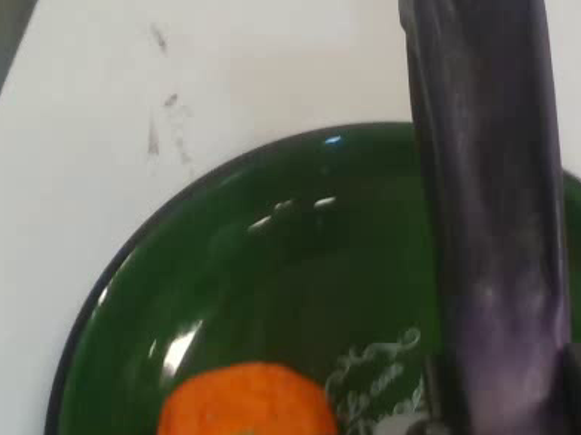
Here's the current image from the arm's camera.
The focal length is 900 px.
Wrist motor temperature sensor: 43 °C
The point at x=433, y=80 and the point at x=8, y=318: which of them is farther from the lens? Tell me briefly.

The point at x=8, y=318 lies farther out.

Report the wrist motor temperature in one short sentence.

The wrist motor temperature is 43 °C.

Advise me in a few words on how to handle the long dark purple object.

Grip gently to avoid bruising it.

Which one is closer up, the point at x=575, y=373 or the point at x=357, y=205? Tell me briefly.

That's the point at x=575, y=373.

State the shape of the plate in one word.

Round

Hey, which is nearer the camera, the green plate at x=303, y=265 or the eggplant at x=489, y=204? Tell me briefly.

The closer one is the eggplant.

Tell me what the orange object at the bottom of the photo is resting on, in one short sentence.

The orange object is on a green plate.

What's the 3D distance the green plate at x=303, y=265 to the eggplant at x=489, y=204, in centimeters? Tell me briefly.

Approximately 17.2 centimetres.

